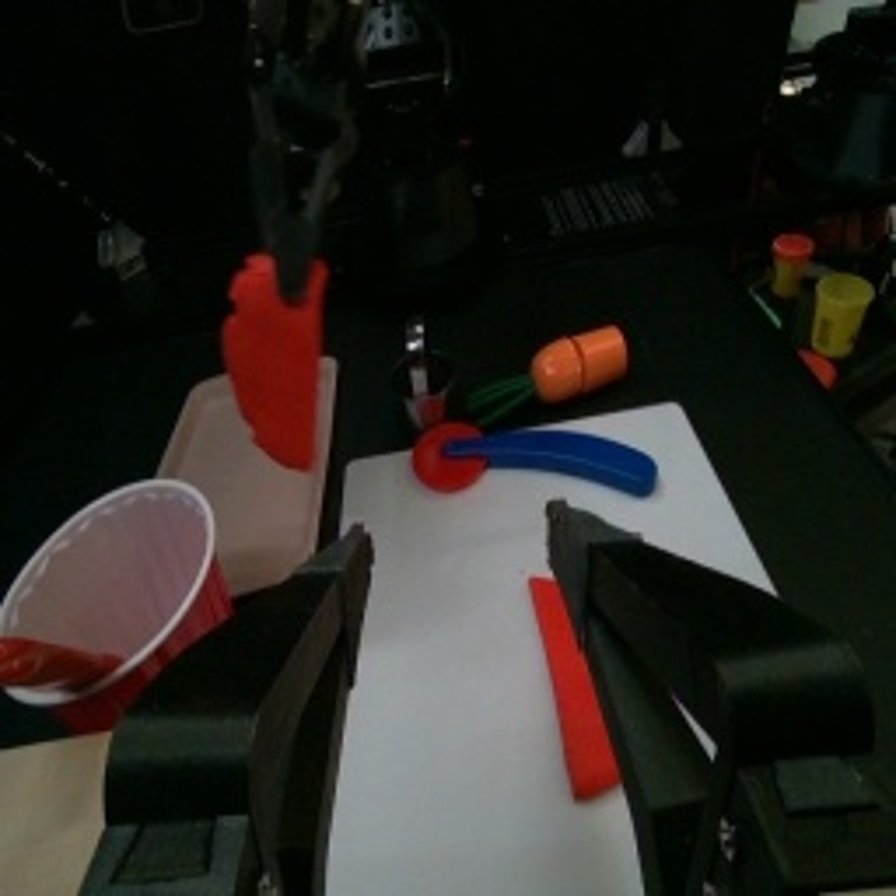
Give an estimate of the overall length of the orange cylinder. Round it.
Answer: ~0.09 meters
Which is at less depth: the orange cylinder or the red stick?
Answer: the red stick
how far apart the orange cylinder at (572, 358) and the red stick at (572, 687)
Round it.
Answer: ~0.24 meters
